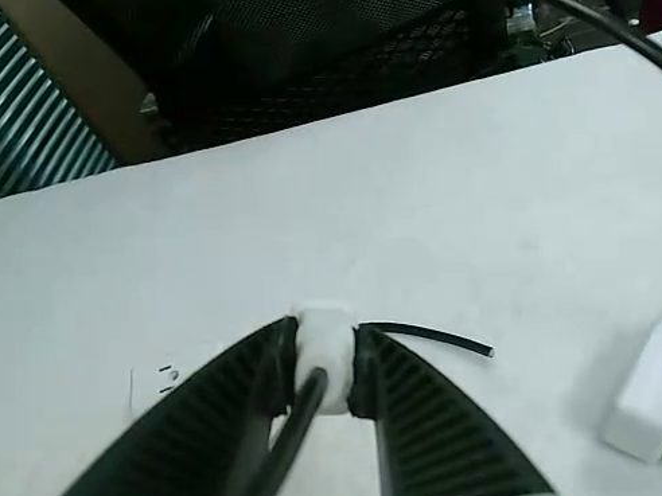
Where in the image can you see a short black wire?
(431,335)

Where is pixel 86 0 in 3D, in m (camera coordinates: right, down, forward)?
(-0.250, -0.254, 0.638)

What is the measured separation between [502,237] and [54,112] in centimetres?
93.4

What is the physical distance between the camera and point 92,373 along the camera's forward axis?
0.355m

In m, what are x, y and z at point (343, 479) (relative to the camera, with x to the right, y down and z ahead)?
(0.006, 0.099, 0.259)

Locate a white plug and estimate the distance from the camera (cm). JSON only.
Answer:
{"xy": [320, 364], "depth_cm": 12.5}

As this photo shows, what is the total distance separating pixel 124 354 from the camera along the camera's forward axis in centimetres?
35.5

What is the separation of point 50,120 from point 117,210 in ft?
2.181

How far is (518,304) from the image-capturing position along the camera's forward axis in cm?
28.6

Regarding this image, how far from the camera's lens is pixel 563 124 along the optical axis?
35.7cm

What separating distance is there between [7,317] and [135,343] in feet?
0.392

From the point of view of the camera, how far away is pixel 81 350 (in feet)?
1.217

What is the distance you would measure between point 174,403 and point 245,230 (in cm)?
29.3

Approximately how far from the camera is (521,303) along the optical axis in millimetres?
286

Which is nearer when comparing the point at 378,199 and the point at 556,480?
the point at 556,480

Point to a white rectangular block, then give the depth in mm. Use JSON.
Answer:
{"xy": [653, 391], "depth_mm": 210}

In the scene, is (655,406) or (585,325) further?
(585,325)

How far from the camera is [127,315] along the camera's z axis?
378mm

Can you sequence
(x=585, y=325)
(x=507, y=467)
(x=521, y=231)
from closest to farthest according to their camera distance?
(x=507, y=467) < (x=585, y=325) < (x=521, y=231)

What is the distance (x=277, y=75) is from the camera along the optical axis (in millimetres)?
666
